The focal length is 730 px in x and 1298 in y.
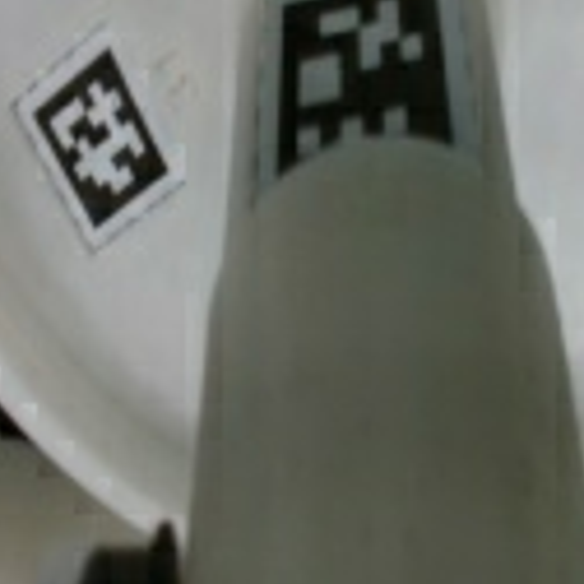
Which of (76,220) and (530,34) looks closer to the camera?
(530,34)

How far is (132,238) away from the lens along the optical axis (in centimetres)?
16.4

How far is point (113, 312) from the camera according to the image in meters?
0.173

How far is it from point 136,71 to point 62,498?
7.8 cm

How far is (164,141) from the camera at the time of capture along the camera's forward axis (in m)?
0.153

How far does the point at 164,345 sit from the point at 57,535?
0.141ft

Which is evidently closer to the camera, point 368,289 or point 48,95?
point 368,289

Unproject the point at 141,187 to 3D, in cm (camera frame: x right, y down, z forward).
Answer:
(-3.2, -1.3, 15.8)

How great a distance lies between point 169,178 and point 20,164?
3.1cm

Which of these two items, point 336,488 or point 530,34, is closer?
point 336,488

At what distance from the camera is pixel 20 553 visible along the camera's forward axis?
7.42 inches

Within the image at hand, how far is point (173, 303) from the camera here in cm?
17.1

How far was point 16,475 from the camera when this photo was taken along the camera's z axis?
0.195 metres

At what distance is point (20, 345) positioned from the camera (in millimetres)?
167

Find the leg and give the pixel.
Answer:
(382, 257)

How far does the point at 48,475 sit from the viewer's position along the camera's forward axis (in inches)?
7.74

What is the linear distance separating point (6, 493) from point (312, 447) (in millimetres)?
146

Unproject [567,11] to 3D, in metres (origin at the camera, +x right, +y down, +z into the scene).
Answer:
(0.054, -0.031, 0.138)
